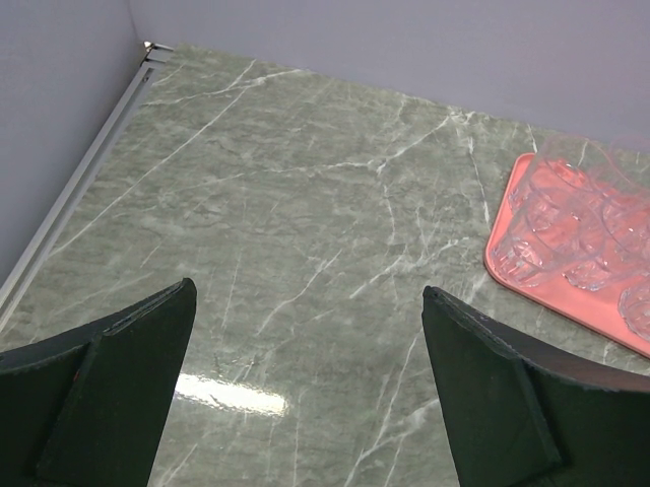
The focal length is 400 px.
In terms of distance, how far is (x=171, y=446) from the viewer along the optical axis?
331 mm

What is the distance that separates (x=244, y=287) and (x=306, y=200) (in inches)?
5.12

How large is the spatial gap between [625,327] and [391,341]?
0.893 feet

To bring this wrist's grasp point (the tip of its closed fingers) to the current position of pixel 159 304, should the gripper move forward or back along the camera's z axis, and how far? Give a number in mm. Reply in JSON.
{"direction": "back", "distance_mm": 30}

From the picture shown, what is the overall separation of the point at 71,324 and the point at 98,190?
15.5 centimetres

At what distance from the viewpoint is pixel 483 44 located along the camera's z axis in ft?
1.670

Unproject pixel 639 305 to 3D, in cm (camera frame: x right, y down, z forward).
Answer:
(36.6, 7.0, 45.6)

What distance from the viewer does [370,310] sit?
414 millimetres

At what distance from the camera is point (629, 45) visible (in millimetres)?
479

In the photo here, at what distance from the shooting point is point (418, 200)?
493 mm

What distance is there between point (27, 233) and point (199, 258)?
0.619 ft

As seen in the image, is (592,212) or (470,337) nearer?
(470,337)

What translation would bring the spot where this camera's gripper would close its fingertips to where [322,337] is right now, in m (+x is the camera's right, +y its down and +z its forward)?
(0.005, 0.073, 0.245)

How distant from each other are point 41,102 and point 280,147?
0.261 meters

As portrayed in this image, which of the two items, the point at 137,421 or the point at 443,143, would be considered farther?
the point at 443,143

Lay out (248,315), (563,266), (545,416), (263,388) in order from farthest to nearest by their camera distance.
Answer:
(563,266) → (248,315) → (263,388) → (545,416)

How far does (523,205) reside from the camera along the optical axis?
49.0 centimetres

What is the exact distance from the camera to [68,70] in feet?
1.458

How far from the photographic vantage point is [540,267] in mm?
452

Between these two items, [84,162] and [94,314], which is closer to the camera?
[94,314]

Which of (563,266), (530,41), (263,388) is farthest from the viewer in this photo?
(530,41)

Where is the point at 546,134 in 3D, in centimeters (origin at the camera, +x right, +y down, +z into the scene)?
(33.2, -16.6, 58.5)

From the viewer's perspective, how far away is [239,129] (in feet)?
1.676

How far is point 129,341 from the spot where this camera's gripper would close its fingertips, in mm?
66

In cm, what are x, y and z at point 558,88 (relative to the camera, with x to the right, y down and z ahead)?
(32.3, -21.7, 54.1)

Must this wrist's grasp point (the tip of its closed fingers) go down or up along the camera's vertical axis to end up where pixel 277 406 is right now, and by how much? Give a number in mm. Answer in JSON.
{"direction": "down", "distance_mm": 127}

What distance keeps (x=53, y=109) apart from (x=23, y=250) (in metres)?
0.157
